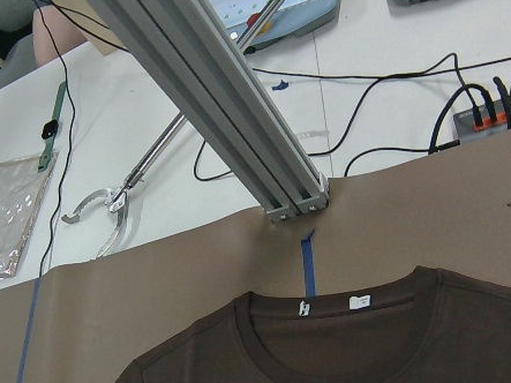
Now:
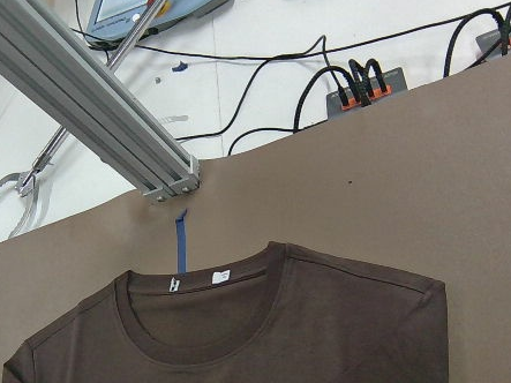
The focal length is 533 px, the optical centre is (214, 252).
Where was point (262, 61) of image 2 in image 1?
[373, 80]
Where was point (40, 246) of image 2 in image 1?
[146, 263]
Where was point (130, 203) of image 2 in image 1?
[247, 222]
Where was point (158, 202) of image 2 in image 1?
[281, 221]
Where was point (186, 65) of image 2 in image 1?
[287, 84]
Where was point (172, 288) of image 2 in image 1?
[302, 312]
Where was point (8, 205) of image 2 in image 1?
[96, 221]
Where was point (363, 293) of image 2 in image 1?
out of view
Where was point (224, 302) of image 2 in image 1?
[365, 330]
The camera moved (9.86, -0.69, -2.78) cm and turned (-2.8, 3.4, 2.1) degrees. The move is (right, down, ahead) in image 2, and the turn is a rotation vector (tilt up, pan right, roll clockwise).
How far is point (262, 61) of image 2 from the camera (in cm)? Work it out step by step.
Same point in image 1: (373, 80)
Lens distortion: small
Corrected for the turn = (373, 80) rotated by (2.8, -3.4, -2.1) degrees = (335, 48)
Shift in x = 335 − 262 = 73 px
Pixels from centre = 335 − 214 = 121 px
Depth = (focal length × move right − pixels from centre × move ahead) / shift = (533 × 9.86 − 121 × (-2.78)) / 73 = (5255.38 − (-336.38)) / 73 = 5591.76 / 73 = 76.6 cm
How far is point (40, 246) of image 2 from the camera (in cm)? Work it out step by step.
Same point in image 1: (146, 263)
Lens distortion: small
Corrected for the turn = (146, 263) rotated by (2.8, -3.4, -2.1) degrees = (114, 240)
Shift in x = 114 − 40 = 74 px
Pixels from centre = 114 − 214 = -100 px
Depth = (focal length × move right − pixels from centre × move ahead) / shift = (533 × 9.86 − (-100) × (-2.78)) / 74 = (5255.38 − 278) / 74 = 4977.38 / 74 = 67.3 cm
